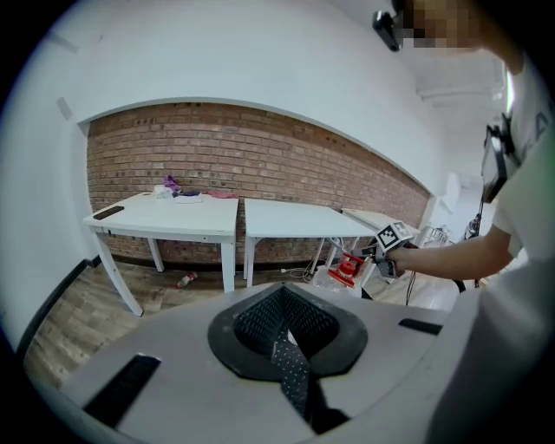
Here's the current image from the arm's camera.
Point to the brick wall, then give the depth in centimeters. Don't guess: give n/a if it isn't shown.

260,155, 94.0 cm

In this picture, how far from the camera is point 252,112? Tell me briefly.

It's about 80.2 cm away.

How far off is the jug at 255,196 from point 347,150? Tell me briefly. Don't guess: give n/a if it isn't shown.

n/a

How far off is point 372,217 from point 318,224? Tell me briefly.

My estimate is 85.2 cm.

